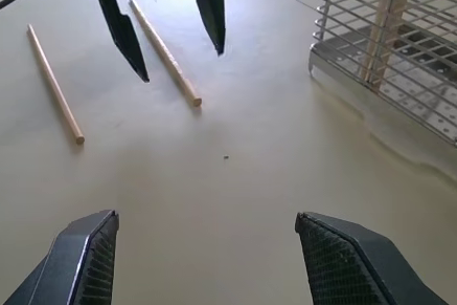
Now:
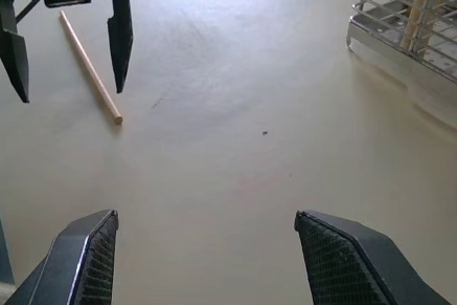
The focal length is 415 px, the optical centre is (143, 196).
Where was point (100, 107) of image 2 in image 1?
[63, 125]
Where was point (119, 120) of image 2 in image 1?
[81, 140]
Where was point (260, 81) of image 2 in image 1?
[224, 104]
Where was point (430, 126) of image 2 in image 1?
[384, 156]
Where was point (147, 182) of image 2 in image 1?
[106, 206]
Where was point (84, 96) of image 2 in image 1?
[47, 114]
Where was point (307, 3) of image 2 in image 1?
[273, 28]
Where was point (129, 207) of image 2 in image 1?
hidden
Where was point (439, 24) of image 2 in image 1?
[393, 57]
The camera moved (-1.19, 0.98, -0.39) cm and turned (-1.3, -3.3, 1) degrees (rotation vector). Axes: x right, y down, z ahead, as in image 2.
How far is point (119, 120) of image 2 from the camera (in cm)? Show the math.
In image 1: (81, 140)
Lens distortion: small
Without the rotation = (81, 140) rotated by (1.3, 3.3, -1) degrees = (104, 132)
Parallax in x = 104 - 119 = -15 px
Pixels from centre = 104 - 143 = -39 px
Depth = (focal length * move right - pixels from centre * move ahead) / parallax = (415 * (-1.19) - (-39) * (-0.39)) / (-15) = (-493.85 - 15.21) / (-15) = -509.06 / (-15) = 33.9 cm
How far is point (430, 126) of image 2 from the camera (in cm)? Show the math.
In image 1: (384, 156)
Lens distortion: small
Without the rotation = (384, 156) rotated by (1.3, 3.3, -1) degrees = (417, 140)
Parallax in y = 140 - 126 = 14 px
Pixels from centre = 140 - 196 = -56 px
Depth = (focal length * move down - pixels from centre * move ahead) / parallax = (415 * 0.98 - (-56) * (-0.39)) / 14 = (406.7 - 21.84) / 14 = 384.86 / 14 = 27.5 cm
